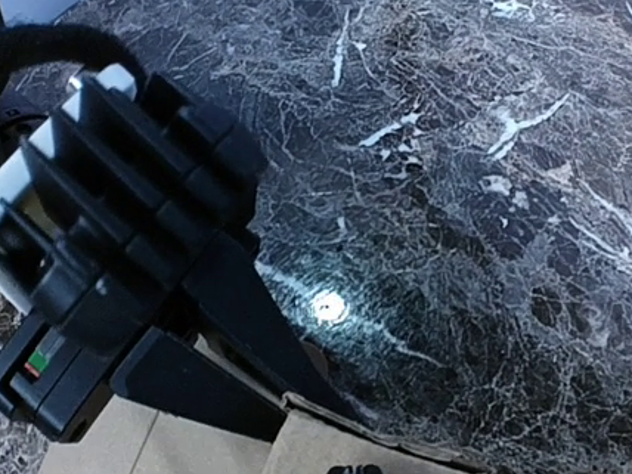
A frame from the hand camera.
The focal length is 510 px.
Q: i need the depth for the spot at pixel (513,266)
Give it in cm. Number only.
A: 22.3
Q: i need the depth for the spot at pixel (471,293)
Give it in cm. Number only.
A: 22.2
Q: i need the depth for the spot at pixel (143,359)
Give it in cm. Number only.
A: 11.7
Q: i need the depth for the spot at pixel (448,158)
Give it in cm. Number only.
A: 26.2
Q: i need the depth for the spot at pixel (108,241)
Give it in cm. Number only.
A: 5.1
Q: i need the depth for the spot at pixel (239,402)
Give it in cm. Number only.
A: 12.5
